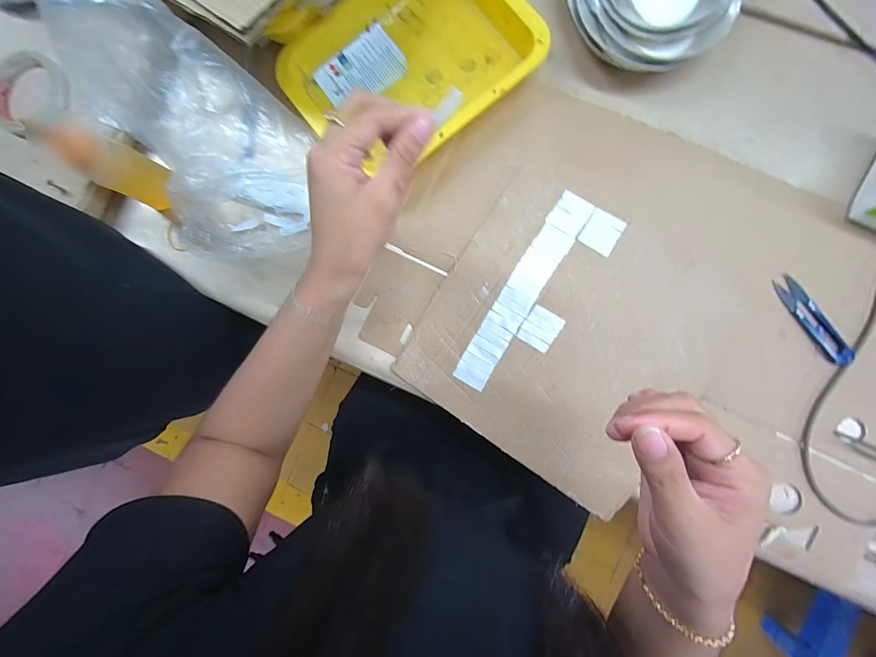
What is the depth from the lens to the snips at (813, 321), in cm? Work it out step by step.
Opposite edges: (778, 280), (847, 365)
Physical size across the view ≈ 11.1 cm
Size in pixels = √((847 - 778)² + (365 - 280)²) = 109 px
Focal length ≈ 370 px
Distance from the camera = focal length × physical size / size in pixels = 370 × 11.1 / 109 = 37.7 cm
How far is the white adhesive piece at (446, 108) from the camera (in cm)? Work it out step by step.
Opposite edges: (461, 91), (435, 124)
Physical size across the view ≈ 2.6 cm
Size in pixels = √((461 - 435)² + (124 - 91)²) = 42 px
Distance from the camera = focal length × physical size / size in pixels = 370 × 2.6 / 42 = 22.9 cm
